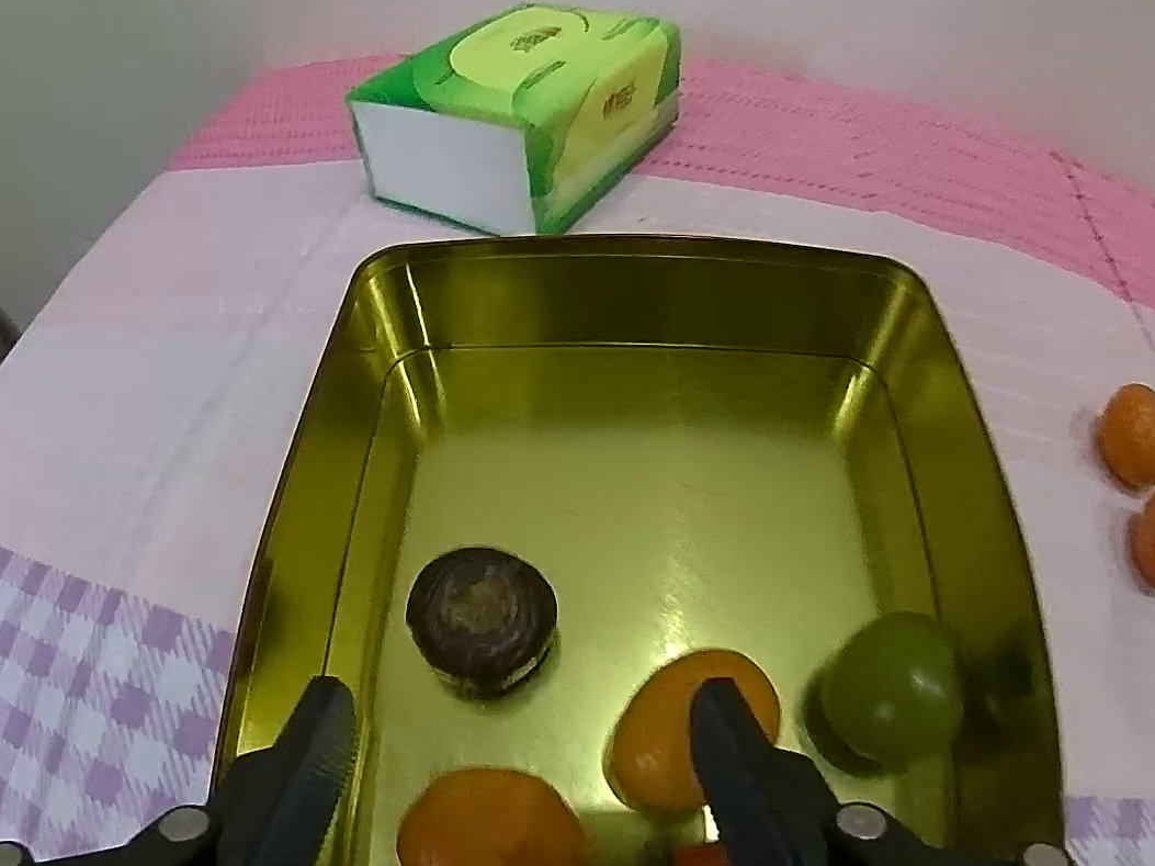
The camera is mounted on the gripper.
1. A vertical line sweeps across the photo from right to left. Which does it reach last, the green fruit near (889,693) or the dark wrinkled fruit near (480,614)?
the dark wrinkled fruit
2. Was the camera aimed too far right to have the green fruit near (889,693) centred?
no
